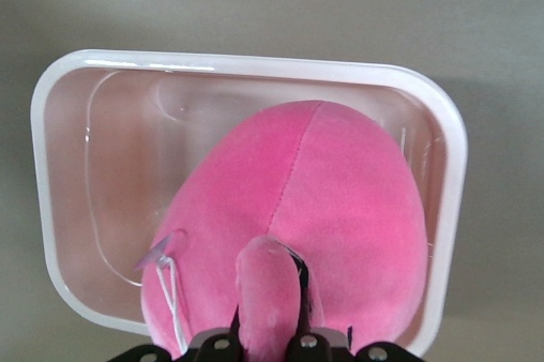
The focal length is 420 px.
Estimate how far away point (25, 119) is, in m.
0.495
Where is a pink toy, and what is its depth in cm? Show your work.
Location: (311, 178)
Opposite edges: (190, 176), (399, 333)
Size in pixels = sqrt((399 - 190)**2 + (333 - 176)**2) = 261 px
Actual size ~ 12.0 cm
Depth = focal length * actual size / size in pixels = 420 * 12.0 / 261 = 19.3 cm
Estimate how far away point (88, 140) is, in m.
0.373
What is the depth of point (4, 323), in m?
0.579
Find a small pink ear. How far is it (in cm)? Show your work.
Location: (268, 284)
Opposite edges: (240, 324), (297, 324)
Size in pixels = 297 - 240 = 57 px
Actual size ~ 1.6 cm
Depth = focal length * actual size / size in pixels = 420 * 1.6 / 57 = 11.8 cm
